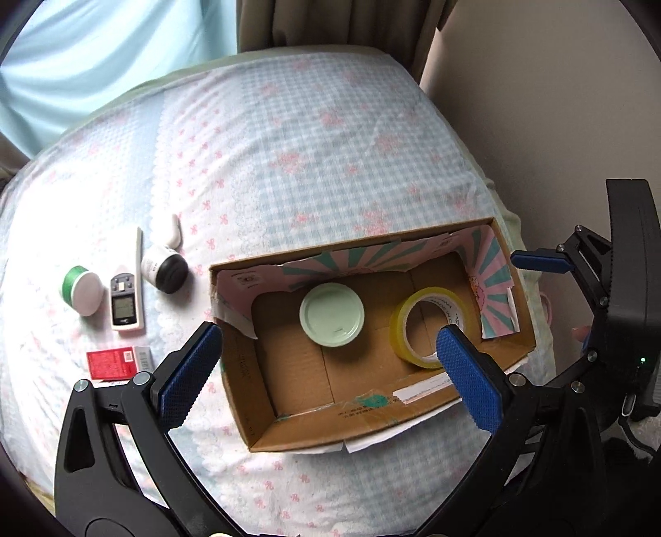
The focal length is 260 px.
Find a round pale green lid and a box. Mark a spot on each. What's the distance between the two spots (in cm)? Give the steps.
Round pale green lid: pixel (331, 314), depth ≈ 26.5 cm
Box: pixel (294, 394), depth ≈ 26.5 cm
Offset across the image ≈ 11.0 cm
Depth offset = 26.5 − 26.5 = 0.0 cm
Total distance = √(offset across the image² + depth offset²) = √(11.0² + 0.0²) = 11.0 cm
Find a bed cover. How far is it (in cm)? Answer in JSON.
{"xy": [269, 151], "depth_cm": 37.3}
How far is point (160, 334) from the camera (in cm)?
27.3
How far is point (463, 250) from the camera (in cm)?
32.3
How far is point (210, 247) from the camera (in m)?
0.32
